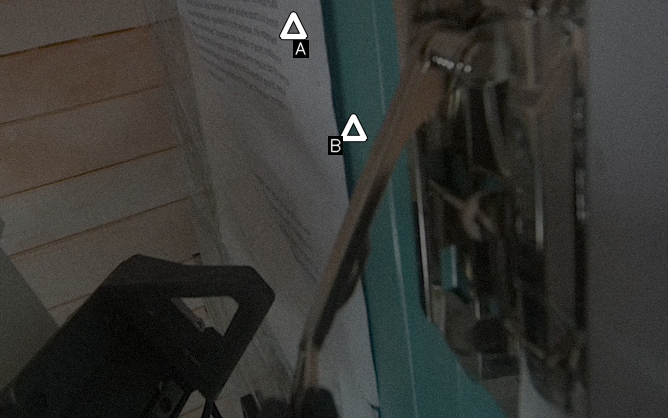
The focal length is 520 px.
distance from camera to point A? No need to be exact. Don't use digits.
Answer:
one hundred forty-two millimetres
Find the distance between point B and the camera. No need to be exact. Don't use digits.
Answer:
one hundred twenty-nine millimetres
